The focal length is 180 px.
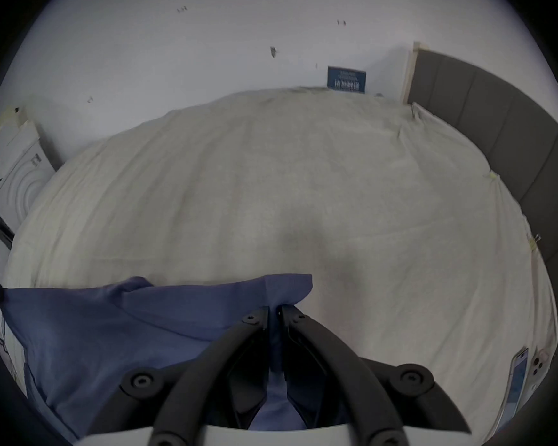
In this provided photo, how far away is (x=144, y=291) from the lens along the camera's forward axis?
13.5cm

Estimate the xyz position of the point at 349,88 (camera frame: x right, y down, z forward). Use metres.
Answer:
(0.309, -0.598, 0.622)

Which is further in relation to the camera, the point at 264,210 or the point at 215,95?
the point at 215,95

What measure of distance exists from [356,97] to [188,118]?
574 mm

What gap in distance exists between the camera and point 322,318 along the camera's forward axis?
137mm

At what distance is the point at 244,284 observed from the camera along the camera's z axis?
0.430 ft

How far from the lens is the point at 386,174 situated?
0.24m

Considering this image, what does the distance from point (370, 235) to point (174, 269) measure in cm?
21.2

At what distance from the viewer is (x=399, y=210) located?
0.646ft

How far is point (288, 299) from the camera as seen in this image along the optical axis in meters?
0.12

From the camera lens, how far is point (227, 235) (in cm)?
18.9

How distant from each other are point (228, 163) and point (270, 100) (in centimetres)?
35.8

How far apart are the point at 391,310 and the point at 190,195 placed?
0.27 metres

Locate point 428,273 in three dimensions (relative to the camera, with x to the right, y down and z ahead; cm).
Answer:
(16.0, 5.3, 14.6)

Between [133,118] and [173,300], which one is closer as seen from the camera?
[173,300]

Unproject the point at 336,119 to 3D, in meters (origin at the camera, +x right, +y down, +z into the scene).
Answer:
(0.131, -0.238, 0.362)

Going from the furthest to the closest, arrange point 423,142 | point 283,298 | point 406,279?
point 423,142, point 406,279, point 283,298

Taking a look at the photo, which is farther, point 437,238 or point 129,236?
point 129,236

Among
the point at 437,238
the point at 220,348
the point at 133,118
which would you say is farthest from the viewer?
the point at 133,118

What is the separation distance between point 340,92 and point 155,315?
805mm

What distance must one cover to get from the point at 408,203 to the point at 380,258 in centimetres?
10.0

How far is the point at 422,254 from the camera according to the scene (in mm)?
160

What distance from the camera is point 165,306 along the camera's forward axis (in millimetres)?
129
